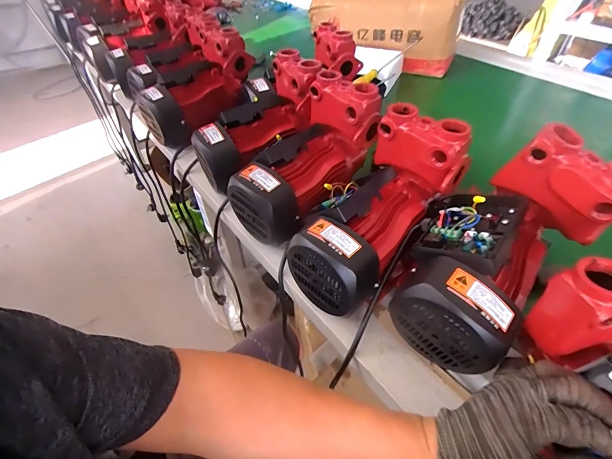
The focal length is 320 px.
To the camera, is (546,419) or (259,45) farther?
(259,45)

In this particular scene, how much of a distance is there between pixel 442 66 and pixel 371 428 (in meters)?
0.970

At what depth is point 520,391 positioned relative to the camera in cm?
26.7

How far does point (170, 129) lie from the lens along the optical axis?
748mm

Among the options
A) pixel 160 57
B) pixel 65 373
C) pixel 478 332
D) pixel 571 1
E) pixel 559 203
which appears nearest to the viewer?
pixel 65 373

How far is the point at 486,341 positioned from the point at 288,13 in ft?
5.160

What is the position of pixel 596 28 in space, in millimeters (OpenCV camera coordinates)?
(1755, -1213, 1965)

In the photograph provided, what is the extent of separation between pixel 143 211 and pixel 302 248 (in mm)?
1282

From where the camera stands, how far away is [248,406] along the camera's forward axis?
1.010ft

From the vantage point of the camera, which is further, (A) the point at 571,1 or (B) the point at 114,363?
(A) the point at 571,1

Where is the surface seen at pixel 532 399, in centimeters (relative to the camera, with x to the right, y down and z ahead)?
(17.9, 13.5, 25.7)

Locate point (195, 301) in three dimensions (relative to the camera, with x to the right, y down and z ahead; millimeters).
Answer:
(-475, 308, 1390)

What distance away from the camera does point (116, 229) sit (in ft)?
4.891

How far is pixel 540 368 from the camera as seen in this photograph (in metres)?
0.285

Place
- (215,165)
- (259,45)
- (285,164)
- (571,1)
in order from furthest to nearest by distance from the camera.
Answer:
(571,1)
(259,45)
(215,165)
(285,164)

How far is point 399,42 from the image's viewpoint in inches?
35.98

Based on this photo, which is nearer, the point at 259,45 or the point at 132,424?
the point at 132,424

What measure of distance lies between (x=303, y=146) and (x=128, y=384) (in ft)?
1.305

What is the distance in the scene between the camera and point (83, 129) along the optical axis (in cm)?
178.5

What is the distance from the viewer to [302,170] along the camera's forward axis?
0.504m

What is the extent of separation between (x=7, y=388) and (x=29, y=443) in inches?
1.58

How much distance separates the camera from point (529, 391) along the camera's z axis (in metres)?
0.265

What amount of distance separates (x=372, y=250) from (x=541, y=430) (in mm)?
216
